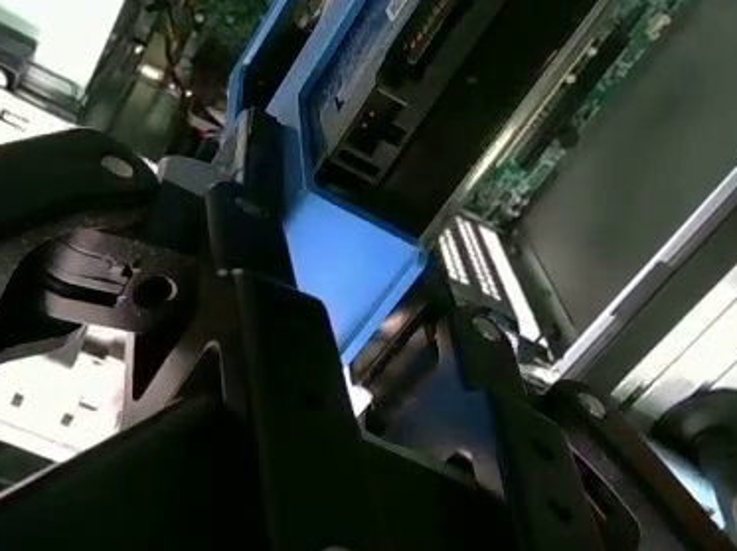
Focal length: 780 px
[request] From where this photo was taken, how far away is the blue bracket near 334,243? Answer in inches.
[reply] 5.3 in
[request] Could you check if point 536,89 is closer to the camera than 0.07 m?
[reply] nope
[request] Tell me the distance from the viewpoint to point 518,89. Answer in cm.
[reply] 13.1 cm
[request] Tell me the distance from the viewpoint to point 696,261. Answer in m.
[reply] 0.333 m
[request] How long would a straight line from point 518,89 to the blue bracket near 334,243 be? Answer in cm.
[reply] 3.9 cm
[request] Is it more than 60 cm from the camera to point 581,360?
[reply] nope
